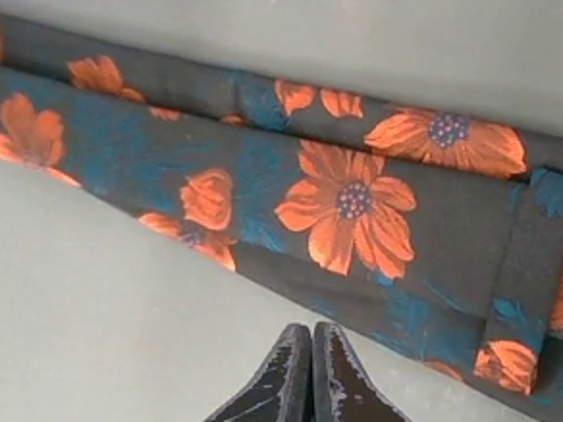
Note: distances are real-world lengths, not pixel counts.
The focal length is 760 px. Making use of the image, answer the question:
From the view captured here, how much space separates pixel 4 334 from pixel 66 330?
1.51 inches

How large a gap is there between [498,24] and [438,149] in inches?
1.33

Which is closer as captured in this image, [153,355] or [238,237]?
[238,237]

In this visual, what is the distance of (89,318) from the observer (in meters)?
0.275

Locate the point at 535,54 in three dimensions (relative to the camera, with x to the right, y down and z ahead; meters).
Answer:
(0.060, -0.037, 0.177)

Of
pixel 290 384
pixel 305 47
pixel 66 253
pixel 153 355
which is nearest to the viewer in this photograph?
pixel 290 384

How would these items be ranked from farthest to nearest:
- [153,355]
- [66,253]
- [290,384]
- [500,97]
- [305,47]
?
[66,253] > [153,355] > [305,47] > [500,97] > [290,384]

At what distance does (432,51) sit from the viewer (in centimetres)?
19.2

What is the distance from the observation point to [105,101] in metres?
0.249

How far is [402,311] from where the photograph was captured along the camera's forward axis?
0.608ft

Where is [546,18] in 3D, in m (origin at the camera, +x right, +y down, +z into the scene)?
(0.062, -0.045, 0.175)

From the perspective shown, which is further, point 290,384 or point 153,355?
point 153,355

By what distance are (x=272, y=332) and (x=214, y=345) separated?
0.024 meters

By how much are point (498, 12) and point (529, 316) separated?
2.98 inches

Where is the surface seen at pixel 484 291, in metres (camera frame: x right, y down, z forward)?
(0.045, 0.018, 0.165)

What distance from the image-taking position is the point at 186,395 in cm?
24.8

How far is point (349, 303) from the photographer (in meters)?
0.198

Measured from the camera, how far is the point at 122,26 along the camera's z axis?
259 millimetres

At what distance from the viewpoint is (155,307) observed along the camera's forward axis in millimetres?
255

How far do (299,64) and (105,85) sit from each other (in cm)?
7.4

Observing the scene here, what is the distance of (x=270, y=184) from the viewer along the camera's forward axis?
20.9cm

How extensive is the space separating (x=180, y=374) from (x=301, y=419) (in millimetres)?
160

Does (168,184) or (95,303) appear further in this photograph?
(95,303)
